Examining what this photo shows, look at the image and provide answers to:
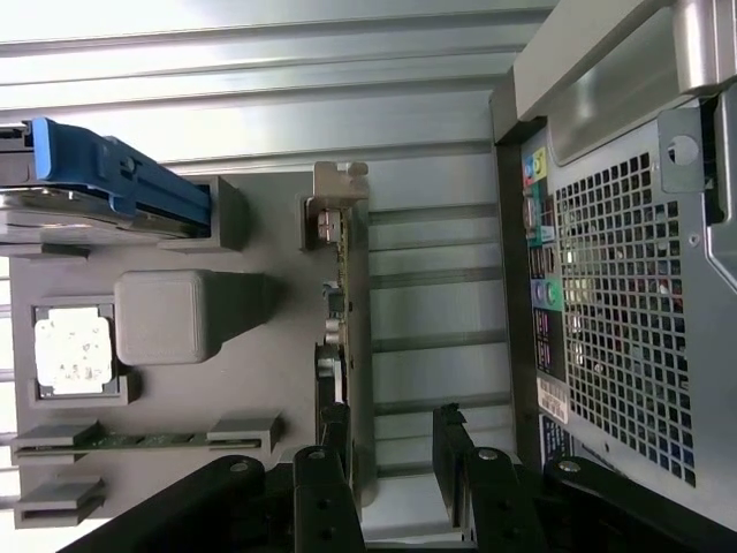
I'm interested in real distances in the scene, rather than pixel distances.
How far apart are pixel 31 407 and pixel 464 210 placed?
11.20 inches

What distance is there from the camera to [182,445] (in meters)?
0.253

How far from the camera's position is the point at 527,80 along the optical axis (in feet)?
0.696

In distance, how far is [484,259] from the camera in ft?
0.930

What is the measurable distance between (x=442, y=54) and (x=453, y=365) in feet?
0.638

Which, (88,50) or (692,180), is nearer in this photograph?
(692,180)

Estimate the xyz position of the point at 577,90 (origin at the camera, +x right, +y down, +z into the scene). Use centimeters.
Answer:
(9.3, -8.5, 19.9)

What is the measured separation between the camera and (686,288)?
139 millimetres

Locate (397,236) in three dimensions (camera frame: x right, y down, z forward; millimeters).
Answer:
(19, -28, 284)

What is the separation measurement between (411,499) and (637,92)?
9.86 inches

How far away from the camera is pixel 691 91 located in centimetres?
12.8

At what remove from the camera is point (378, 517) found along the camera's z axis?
286mm

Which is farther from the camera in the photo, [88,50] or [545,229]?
[88,50]

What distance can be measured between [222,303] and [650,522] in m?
0.132

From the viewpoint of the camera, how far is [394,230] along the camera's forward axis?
0.284 m

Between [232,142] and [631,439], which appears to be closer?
[631,439]

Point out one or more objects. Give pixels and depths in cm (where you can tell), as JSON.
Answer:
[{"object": "blue rail", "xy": [109, 177], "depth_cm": 13.8}, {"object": "board", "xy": [348, 298]}]

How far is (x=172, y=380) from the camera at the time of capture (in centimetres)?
27.6
